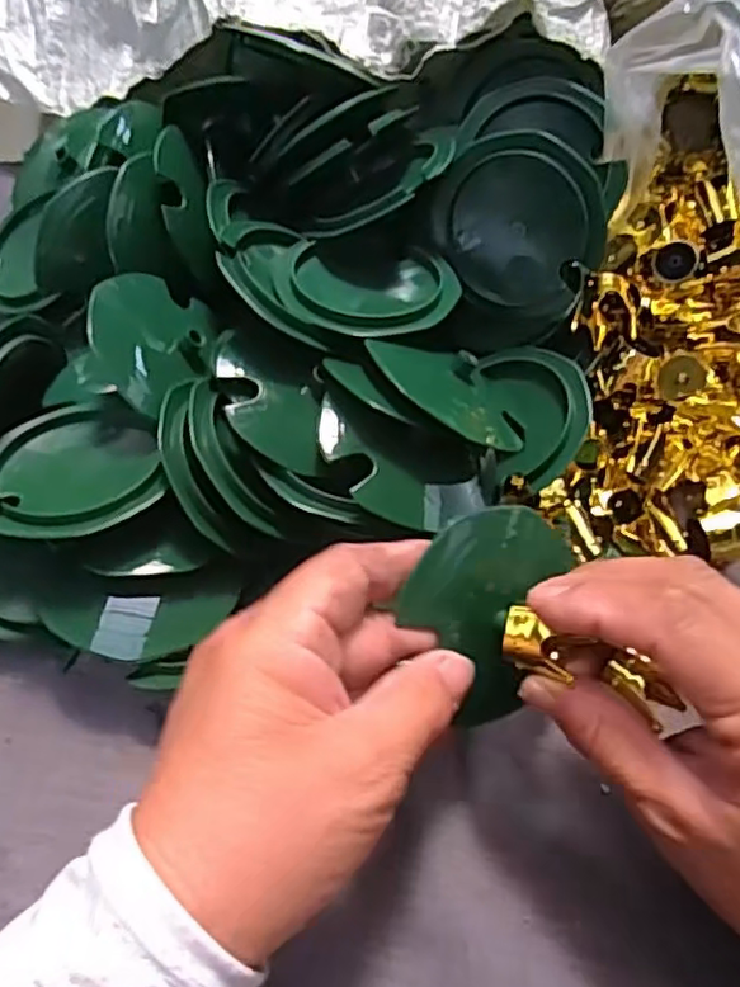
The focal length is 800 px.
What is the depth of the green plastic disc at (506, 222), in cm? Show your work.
Edge pixels: (529, 129), (530, 316)
Physical size: about 8.0 cm
Size in pixels = sqrt((530 - 529)^2 + (316 - 129)^2) = 187 px
Distance from the camera = focal length * physical size / size in pixels = 800 * 8.0 / 187 = 34.2 cm
